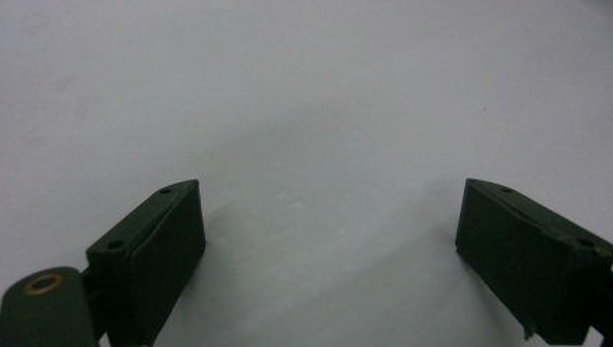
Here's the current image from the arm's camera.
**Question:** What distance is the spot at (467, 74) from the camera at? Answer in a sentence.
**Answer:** That's 5.7 inches.

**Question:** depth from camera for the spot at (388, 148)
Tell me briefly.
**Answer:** Around 4.9 inches.

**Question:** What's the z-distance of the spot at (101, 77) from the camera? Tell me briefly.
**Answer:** 5.5 inches, roughly.

